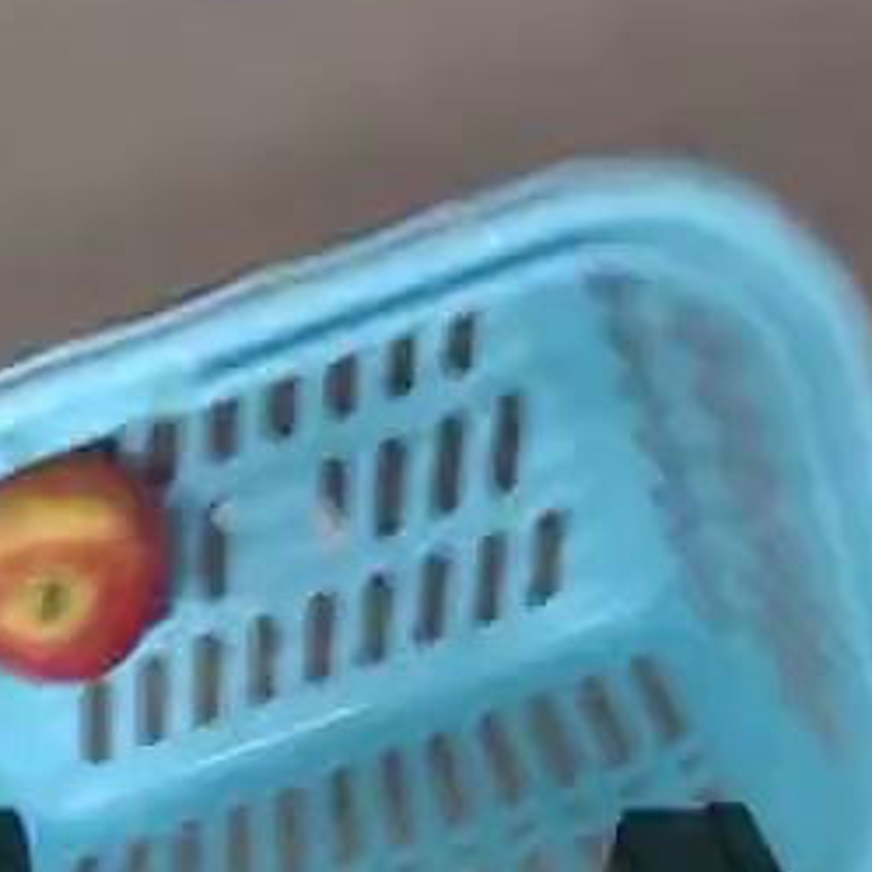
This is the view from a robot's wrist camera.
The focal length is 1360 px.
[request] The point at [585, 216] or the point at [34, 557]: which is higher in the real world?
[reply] The point at [585, 216] is higher.
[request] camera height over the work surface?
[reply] It's 44.6 cm up.
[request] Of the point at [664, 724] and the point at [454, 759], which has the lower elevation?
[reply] It's the point at [454, 759].
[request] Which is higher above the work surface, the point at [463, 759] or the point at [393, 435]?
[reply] It's the point at [463, 759].
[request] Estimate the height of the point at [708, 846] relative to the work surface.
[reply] Its height is 34.2 cm.
